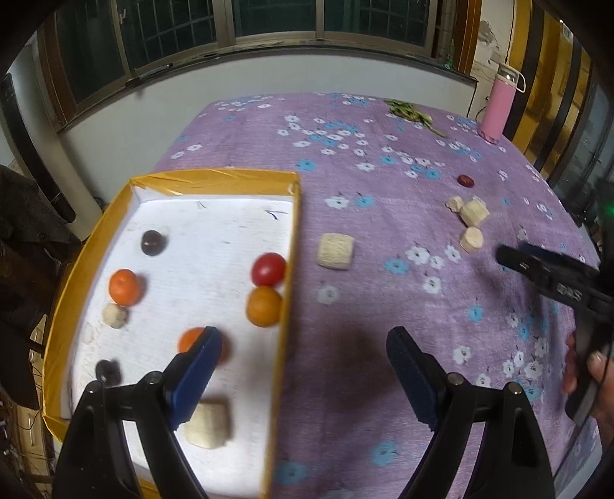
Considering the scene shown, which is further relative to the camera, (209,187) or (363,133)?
(363,133)

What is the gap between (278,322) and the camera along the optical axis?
0.558ft

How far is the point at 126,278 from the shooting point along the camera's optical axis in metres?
0.17

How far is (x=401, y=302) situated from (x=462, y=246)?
114 mm

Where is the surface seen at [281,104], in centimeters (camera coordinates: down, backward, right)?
(-33.8, -41.5, -4.7)

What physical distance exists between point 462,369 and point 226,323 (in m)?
0.21

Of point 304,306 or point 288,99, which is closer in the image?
point 304,306

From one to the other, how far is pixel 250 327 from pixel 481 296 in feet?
0.75

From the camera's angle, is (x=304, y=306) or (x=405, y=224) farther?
(x=405, y=224)

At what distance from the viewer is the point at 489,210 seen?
26.1cm

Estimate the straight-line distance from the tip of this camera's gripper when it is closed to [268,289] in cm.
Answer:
5.1

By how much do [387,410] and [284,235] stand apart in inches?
7.30

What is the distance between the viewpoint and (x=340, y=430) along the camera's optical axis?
0.458ft

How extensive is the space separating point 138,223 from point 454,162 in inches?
19.55

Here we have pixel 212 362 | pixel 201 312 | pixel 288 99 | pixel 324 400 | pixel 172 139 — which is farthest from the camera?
pixel 172 139

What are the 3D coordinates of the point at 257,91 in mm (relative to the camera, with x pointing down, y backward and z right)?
(-878, -949, -233)

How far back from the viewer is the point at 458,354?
16.4 cm

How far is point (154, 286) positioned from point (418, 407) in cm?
23.2

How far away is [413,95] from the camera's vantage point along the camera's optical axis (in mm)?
929

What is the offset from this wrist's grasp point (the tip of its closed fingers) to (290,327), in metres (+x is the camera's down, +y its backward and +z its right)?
(0.017, -0.055, -0.010)

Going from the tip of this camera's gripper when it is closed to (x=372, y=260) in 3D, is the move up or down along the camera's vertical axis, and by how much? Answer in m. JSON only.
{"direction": "up", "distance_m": 0.038}

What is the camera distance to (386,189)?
0.904ft

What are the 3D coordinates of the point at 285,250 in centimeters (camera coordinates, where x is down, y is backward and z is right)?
(-1.3, -22.5, -1.7)

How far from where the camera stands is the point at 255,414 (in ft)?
0.48

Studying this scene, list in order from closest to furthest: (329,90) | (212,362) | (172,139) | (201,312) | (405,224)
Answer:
(212,362) < (201,312) < (405,224) < (329,90) < (172,139)

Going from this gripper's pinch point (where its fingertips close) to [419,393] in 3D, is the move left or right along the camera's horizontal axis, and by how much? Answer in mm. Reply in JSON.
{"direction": "right", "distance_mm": 45}

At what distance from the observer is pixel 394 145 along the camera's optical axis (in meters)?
0.34
